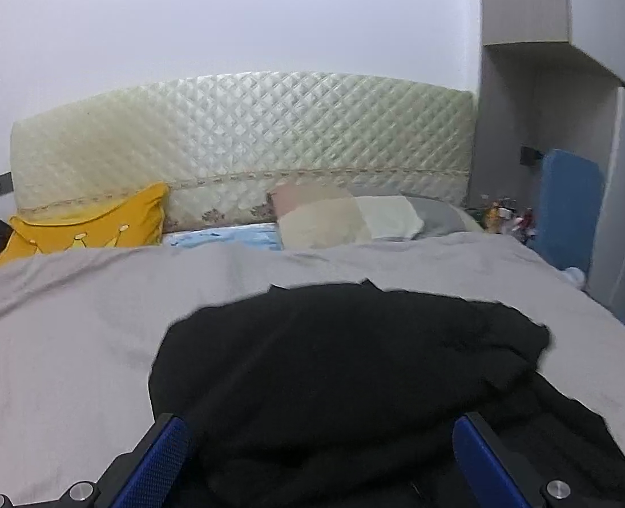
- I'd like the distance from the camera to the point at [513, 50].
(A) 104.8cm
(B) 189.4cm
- A
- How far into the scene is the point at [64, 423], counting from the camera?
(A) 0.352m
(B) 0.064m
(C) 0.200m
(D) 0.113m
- A
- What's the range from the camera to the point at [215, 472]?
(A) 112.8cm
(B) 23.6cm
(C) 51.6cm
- B
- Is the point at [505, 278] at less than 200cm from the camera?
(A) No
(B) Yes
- B
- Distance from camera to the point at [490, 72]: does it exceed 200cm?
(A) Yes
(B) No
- B
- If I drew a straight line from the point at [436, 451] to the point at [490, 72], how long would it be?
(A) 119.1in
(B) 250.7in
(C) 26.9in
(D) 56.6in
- D
